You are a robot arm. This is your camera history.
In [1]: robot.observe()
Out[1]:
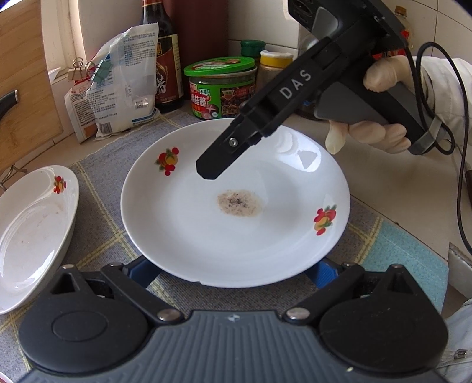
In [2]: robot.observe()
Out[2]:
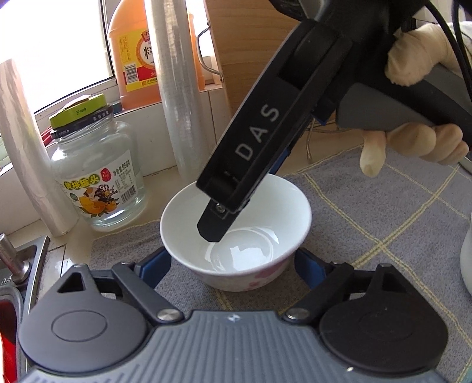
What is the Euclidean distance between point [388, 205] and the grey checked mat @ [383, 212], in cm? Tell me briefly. Estimated: 1.6cm.
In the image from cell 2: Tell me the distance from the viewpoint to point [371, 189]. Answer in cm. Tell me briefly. I'd say 23.1cm.
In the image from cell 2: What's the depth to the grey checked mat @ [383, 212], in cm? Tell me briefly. Depth: 19.8cm.
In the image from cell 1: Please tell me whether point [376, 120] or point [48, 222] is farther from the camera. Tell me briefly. I think point [48, 222].
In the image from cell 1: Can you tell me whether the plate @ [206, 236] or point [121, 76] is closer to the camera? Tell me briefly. The plate @ [206, 236] is closer.
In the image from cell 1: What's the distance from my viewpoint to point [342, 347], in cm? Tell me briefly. Maybe 4.2cm.
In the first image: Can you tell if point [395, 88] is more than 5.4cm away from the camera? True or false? True.
